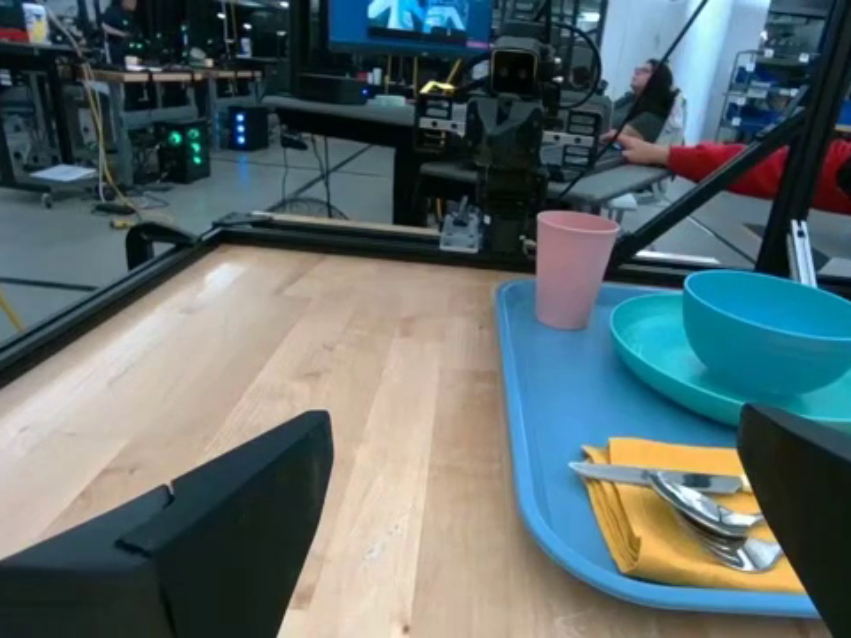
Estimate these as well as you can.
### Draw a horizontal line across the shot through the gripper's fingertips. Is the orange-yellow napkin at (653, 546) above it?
no

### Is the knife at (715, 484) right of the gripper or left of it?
right

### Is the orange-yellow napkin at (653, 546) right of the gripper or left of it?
right

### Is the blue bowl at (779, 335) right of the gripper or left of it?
right

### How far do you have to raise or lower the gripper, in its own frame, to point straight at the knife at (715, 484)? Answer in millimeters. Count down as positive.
165

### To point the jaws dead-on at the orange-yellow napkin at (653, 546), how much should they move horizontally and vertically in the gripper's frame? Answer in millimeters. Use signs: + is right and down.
(83, 160)

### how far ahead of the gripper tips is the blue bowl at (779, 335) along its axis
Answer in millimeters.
315

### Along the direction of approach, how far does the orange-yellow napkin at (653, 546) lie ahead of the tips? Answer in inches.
6

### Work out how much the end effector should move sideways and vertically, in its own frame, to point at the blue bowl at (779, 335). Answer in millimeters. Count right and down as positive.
(221, 102)

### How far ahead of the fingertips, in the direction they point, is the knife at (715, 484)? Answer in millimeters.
213

